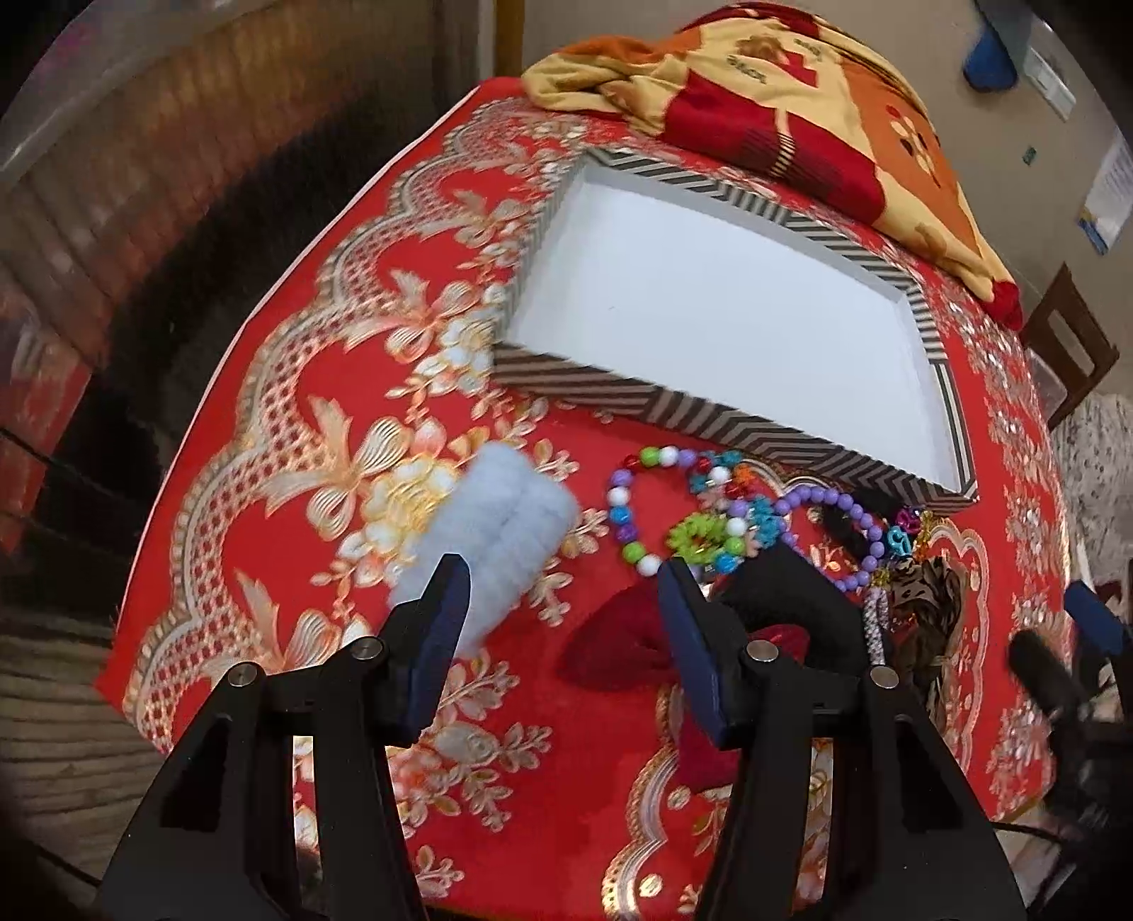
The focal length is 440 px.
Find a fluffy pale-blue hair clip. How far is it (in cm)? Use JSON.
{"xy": [489, 545], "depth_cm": 16.1}
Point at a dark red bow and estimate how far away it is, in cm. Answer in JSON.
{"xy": [616, 659], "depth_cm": 17.1}
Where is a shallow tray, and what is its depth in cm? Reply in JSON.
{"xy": [708, 419], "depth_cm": 20.2}
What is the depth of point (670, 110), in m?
0.338
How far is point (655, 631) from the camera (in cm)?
17.3
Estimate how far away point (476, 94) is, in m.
0.393
